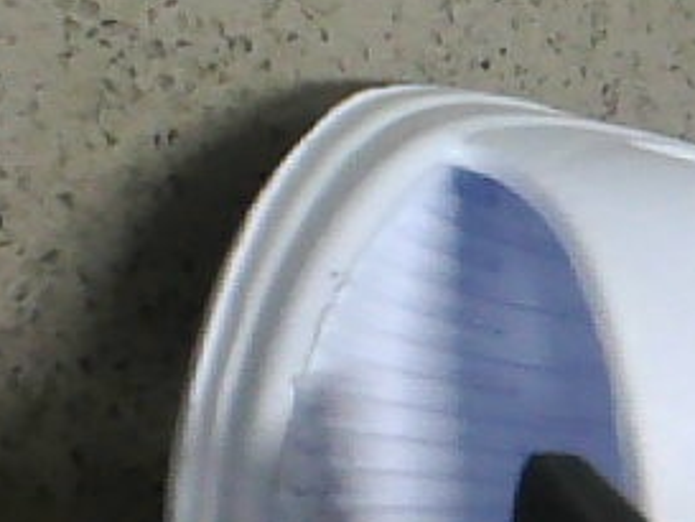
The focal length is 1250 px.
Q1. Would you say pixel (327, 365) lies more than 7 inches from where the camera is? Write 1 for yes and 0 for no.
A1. 0

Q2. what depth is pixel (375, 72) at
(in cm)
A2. Looks like 18.4 centimeters.

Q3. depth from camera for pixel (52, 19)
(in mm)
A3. About 149 millimeters from the camera.

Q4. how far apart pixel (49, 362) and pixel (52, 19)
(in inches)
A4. Around 1.6 inches.

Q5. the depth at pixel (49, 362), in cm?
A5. That's 14.4 centimeters.

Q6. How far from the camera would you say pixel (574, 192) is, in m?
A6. Somewhere near 0.155 meters.

